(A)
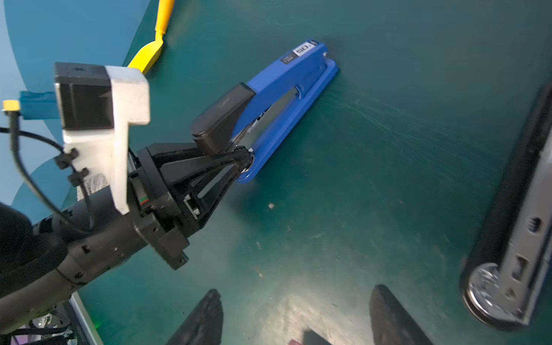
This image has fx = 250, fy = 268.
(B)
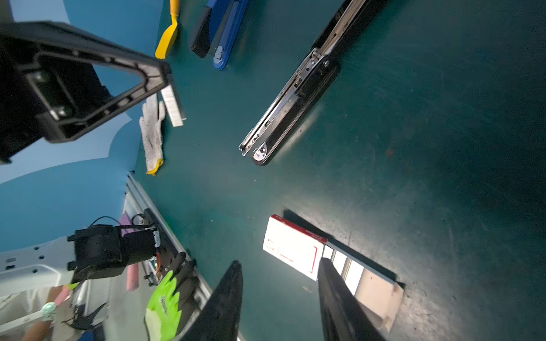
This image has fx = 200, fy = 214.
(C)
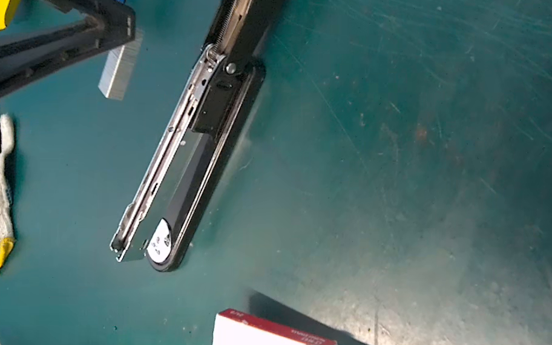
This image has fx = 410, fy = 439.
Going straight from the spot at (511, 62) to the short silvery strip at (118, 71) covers 18 centimetres.
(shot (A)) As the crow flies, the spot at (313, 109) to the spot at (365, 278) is 16 centimetres.
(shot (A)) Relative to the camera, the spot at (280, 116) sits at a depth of 26 centimetres.
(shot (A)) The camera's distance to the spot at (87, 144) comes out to 16 centimetres.
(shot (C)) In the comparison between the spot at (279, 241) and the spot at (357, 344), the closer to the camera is the spot at (357, 344).
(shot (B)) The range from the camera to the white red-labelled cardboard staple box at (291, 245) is 22 centimetres.
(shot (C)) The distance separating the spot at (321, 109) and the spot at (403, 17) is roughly 6 centimetres.
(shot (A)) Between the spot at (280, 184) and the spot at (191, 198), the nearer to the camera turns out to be the spot at (191, 198).
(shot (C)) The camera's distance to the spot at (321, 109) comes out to 21 centimetres.
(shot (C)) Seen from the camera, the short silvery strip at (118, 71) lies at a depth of 21 centimetres.
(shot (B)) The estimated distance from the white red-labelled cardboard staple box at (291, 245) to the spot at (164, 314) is 35 centimetres.
